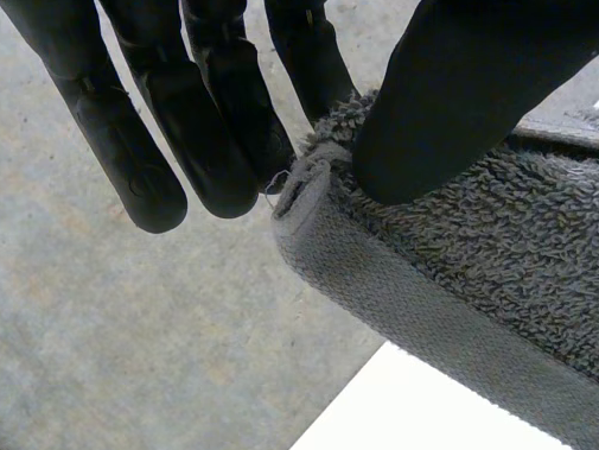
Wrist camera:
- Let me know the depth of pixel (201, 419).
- 64.2 centimeters
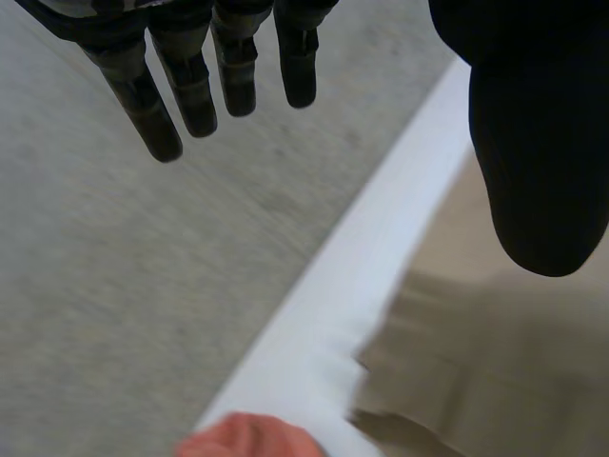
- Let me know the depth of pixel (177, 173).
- 54.7 centimeters
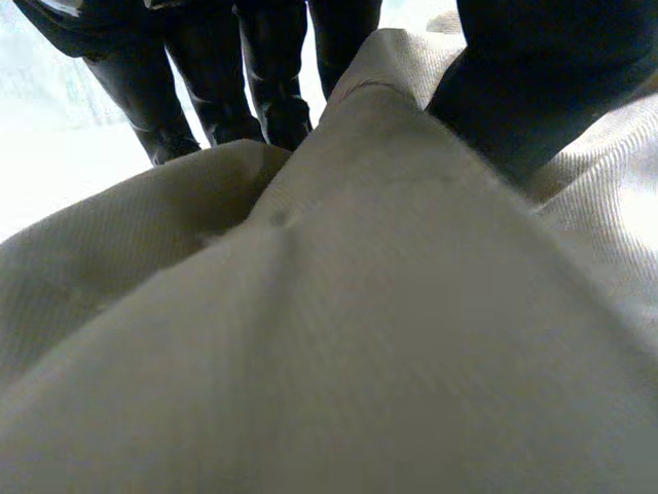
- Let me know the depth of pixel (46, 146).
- 57.3 centimeters
